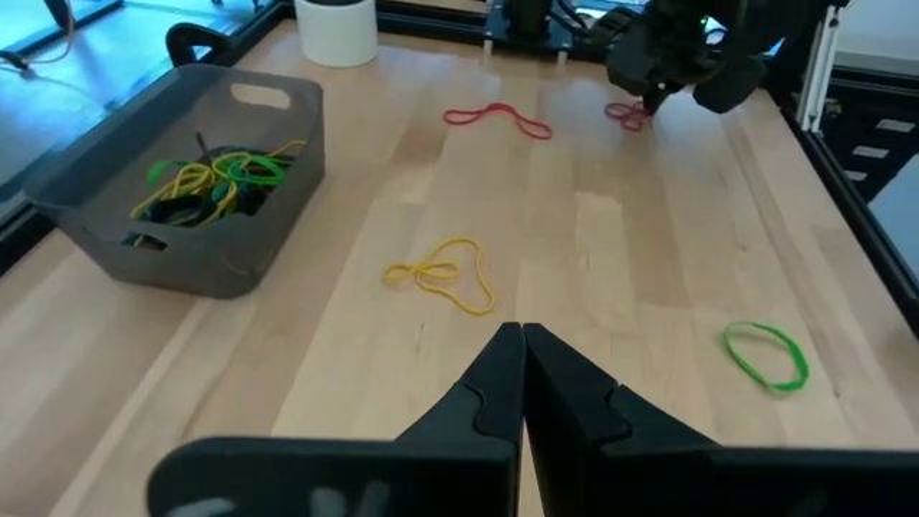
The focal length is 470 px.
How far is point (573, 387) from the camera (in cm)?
7.3
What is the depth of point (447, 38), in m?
0.683
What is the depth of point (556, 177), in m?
0.480
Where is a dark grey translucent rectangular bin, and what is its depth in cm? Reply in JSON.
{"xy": [250, 109], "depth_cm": 43.9}
